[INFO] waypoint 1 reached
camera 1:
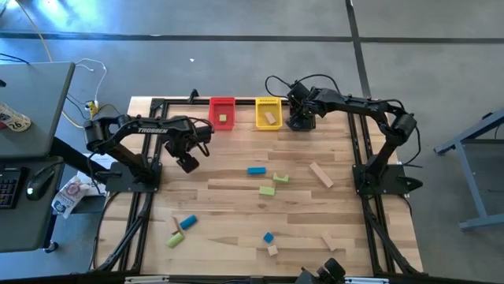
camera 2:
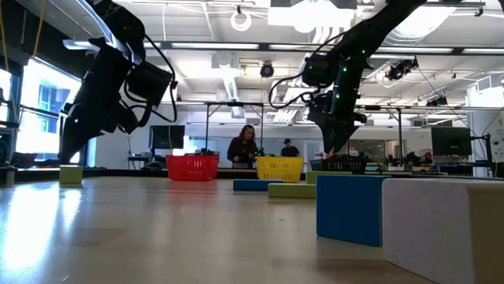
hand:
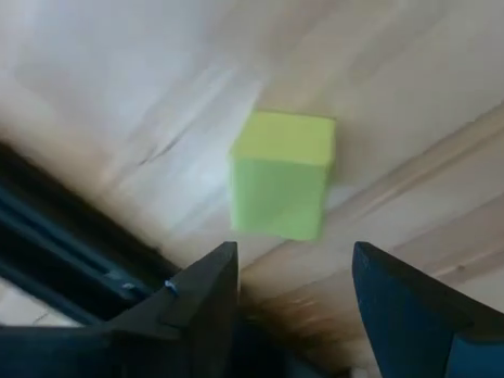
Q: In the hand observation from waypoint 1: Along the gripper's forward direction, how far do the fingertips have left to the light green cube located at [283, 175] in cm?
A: 1.2 centimetres
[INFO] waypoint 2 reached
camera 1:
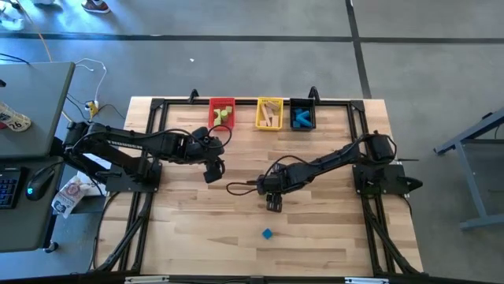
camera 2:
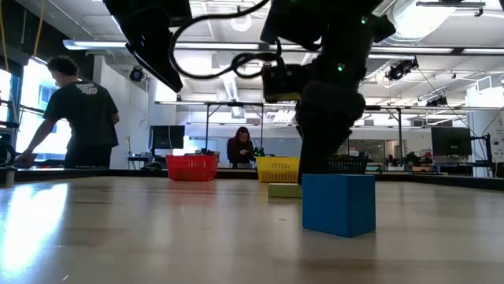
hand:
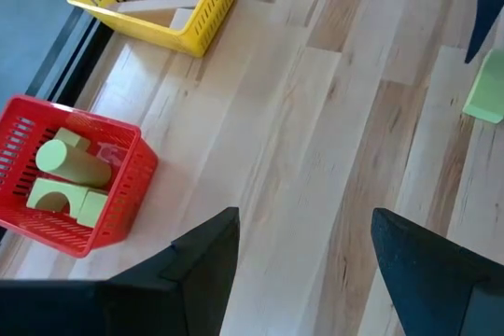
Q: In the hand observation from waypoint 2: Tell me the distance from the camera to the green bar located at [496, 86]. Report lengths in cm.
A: 25.4 centimetres
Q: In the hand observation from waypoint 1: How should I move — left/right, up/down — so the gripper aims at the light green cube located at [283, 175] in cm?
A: Left: 0.6 centimetres, then up: 2.4 centimetres
